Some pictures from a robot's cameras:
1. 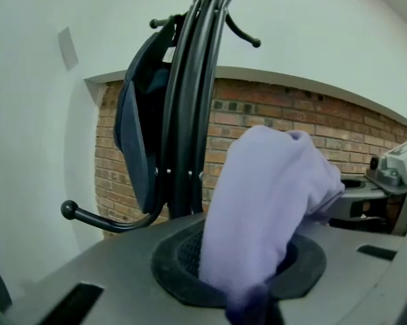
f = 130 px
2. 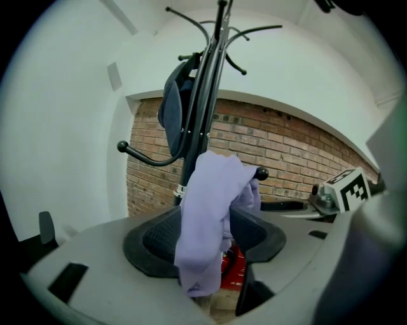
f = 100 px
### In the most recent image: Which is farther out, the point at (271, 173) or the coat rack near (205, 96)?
The point at (271, 173)

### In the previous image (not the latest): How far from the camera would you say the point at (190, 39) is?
0.128 m

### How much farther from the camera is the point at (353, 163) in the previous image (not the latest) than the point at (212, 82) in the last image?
0.250 m

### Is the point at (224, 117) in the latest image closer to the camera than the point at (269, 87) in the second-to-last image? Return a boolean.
False

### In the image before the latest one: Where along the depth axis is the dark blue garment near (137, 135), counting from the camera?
0.110 m

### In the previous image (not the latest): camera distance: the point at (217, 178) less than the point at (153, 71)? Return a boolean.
False

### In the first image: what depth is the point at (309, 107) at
0.453 m

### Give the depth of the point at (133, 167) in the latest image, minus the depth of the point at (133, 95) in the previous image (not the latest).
0.607 m

